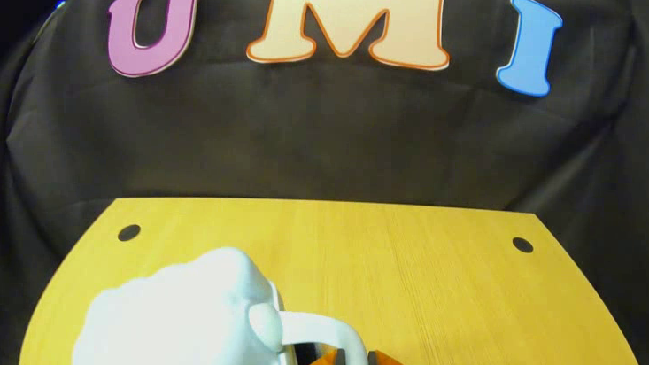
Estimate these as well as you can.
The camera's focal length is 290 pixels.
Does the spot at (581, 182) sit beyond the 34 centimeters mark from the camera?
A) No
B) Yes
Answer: B
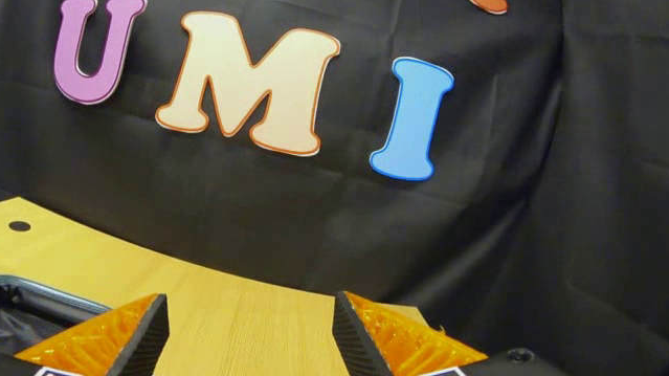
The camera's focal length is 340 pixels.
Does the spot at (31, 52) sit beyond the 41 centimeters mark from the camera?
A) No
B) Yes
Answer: B
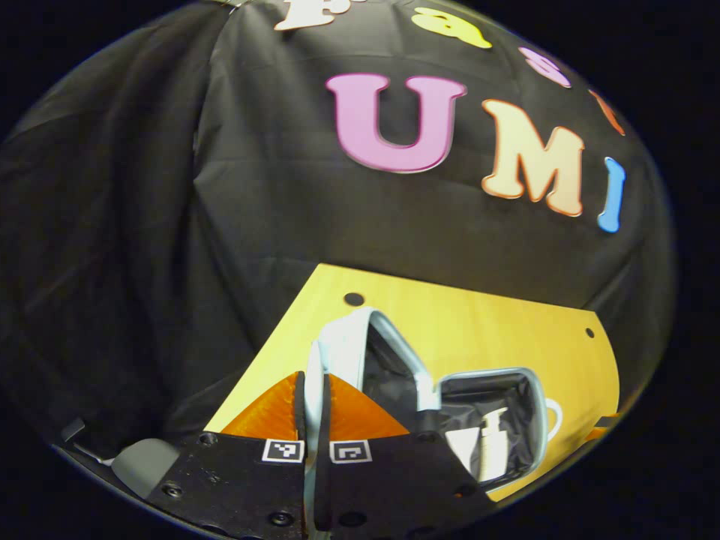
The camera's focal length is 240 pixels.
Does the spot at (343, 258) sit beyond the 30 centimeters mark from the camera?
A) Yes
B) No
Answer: A
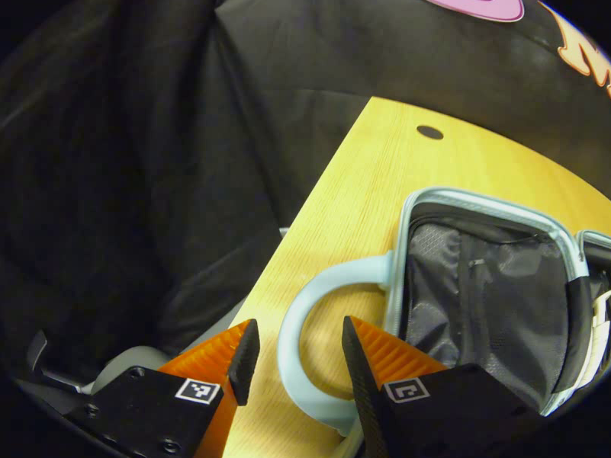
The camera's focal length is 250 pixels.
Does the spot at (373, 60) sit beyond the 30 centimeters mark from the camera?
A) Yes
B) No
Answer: A
